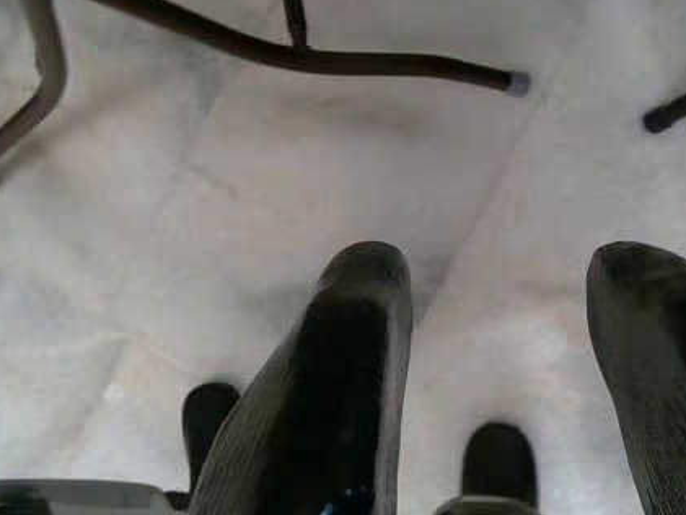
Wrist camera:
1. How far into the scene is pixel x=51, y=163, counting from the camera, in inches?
That's 31.3 inches.
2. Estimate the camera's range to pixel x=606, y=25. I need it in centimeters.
67.3 centimeters.
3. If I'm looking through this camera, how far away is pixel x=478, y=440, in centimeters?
64.1 centimeters, roughly.
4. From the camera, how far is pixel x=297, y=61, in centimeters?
Depth: 58.2 centimeters.
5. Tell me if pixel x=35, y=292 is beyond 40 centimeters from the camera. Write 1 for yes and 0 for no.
1
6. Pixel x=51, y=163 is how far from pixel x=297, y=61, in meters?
Straight line: 0.372 meters.
